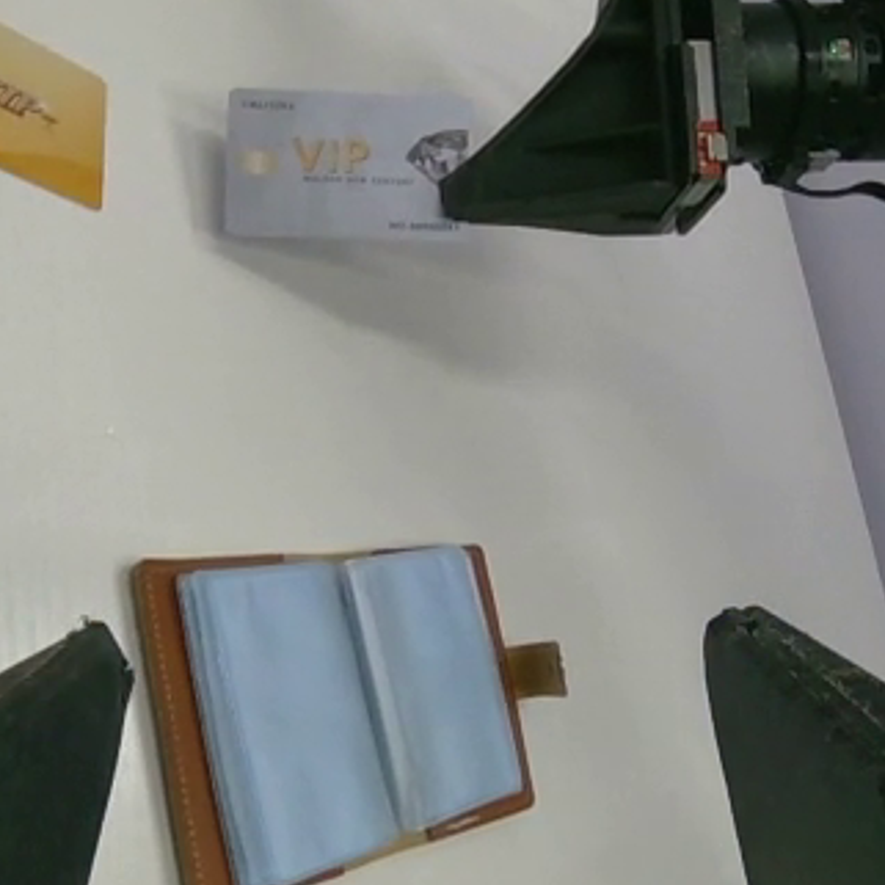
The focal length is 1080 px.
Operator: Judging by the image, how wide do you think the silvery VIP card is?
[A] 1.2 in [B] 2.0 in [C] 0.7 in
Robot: B
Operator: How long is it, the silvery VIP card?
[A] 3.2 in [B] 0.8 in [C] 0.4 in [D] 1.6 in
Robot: A
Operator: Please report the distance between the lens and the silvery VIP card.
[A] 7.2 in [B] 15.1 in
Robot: B
